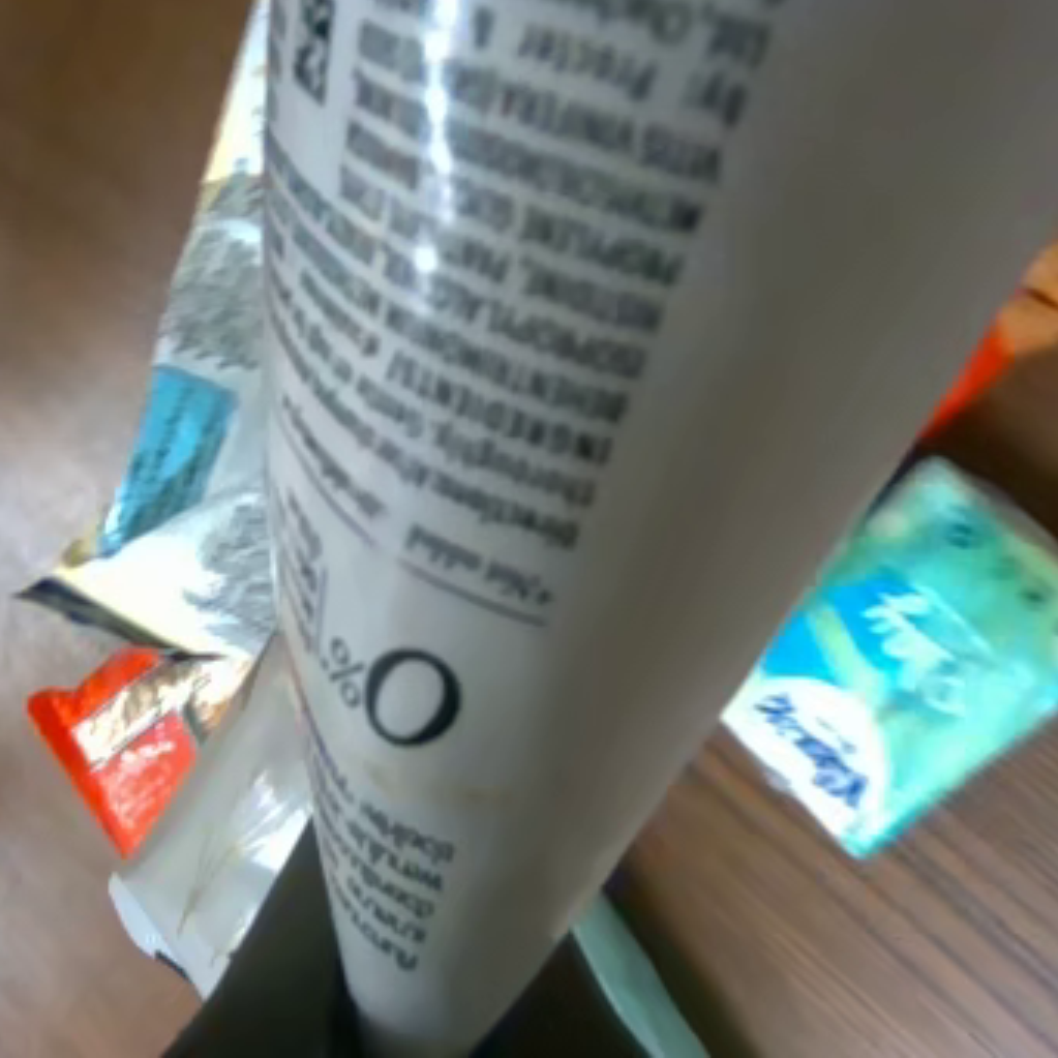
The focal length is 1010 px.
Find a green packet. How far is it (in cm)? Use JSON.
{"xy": [954, 634], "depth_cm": 20.4}
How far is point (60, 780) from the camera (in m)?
0.37
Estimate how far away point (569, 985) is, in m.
0.06
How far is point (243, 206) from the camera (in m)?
0.28
